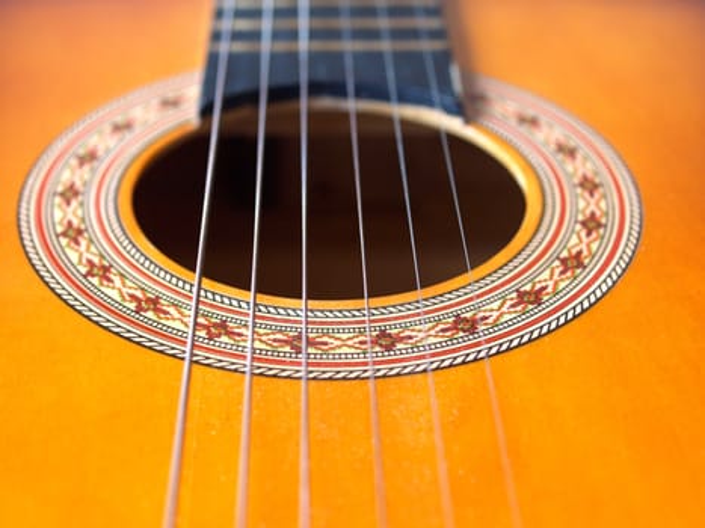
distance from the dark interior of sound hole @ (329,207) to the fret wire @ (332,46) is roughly 40 millimeters
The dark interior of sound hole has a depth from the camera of 347 millimeters.
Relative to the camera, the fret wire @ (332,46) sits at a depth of 358 millimeters.
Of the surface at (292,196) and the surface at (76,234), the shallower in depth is the surface at (76,234).
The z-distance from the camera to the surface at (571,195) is 318 millimeters.
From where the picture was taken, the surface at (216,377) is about 279 millimeters away.
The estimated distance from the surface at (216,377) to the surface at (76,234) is 49 millimeters.
